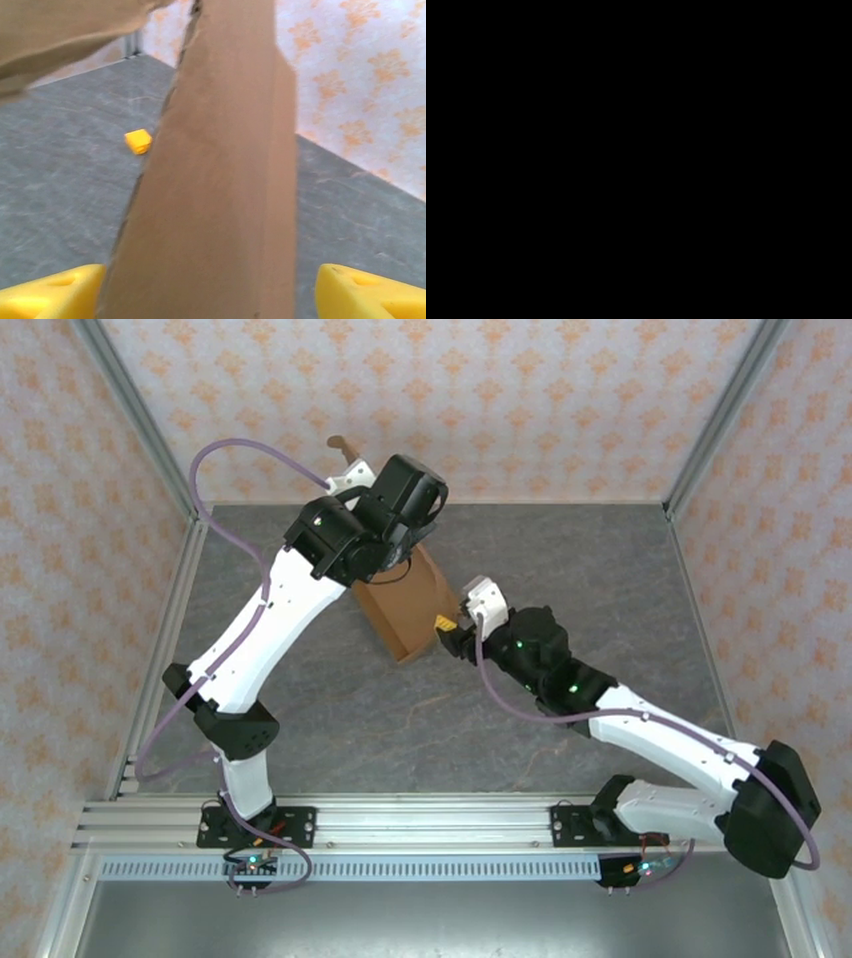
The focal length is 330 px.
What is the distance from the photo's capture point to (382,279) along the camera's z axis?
0.081 metres

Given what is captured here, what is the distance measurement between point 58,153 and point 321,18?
45.8cm

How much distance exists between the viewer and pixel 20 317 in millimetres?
73

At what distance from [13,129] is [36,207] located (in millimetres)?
181

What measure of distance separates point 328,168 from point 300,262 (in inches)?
7.89

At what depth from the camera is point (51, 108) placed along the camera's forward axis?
1.882 feet

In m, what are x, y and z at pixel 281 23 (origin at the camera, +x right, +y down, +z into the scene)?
(0.119, -0.236, 0.574)

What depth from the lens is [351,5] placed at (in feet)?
1.609

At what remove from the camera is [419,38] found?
1.489ft

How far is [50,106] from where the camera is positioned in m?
0.580

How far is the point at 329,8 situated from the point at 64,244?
0.501m

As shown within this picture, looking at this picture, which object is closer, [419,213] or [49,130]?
[419,213]

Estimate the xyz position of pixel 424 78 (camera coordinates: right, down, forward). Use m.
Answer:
(0.302, -0.115, 0.470)

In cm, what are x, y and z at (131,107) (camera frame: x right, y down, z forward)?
(-15.0, -9.6, 61.1)

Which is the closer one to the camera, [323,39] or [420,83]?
[420,83]

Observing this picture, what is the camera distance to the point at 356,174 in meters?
0.546

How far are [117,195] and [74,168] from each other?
83mm

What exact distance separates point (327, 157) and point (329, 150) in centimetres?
2.1

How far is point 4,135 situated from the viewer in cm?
50.7

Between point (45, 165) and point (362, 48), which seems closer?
point (45, 165)

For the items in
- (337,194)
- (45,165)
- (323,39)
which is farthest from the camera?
(323,39)

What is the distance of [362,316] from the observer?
0.068 metres

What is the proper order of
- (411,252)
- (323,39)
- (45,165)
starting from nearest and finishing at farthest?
(411,252), (45,165), (323,39)
